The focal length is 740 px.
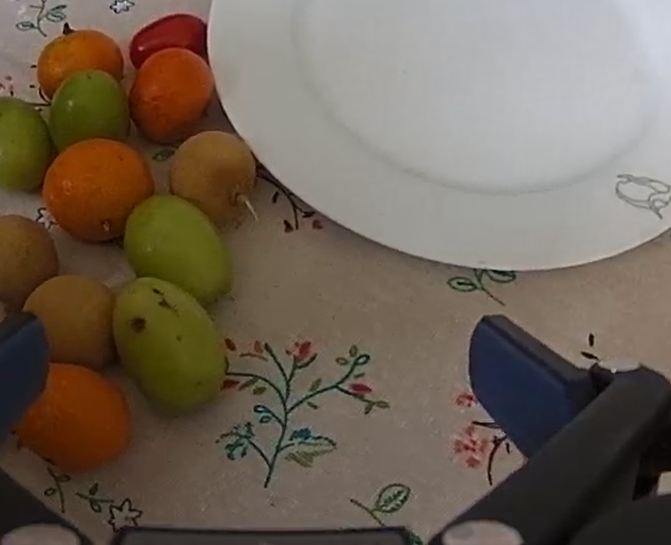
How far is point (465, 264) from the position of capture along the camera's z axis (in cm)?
21.9

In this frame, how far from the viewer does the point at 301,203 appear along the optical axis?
242 millimetres

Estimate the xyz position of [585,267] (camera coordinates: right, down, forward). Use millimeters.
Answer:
(81, 0, 233)

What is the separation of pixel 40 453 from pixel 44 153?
3.97 inches

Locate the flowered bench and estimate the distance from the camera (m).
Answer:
[388, 326], 0.221 m

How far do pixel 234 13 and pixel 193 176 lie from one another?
8.0 centimetres

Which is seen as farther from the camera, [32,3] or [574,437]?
[32,3]

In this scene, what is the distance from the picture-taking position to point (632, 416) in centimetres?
8.3

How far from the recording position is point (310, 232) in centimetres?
23.7

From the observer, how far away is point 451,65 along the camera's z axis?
10.58 inches

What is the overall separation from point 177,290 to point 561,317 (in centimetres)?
11.4

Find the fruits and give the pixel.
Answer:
(110, 196)

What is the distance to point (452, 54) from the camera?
0.271 meters

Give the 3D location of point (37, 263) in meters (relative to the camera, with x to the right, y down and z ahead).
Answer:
(-0.087, -0.001, 0.208)

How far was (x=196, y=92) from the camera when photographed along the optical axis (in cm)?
23.8

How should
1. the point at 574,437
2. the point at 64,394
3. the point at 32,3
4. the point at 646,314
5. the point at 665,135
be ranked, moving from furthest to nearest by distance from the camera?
the point at 32,3 > the point at 665,135 > the point at 646,314 > the point at 64,394 > the point at 574,437

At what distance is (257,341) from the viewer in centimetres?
21.8

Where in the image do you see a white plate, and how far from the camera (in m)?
(473, 86), 0.264 m

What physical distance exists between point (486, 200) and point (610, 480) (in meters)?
0.168

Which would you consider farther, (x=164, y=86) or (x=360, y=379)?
(x=164, y=86)
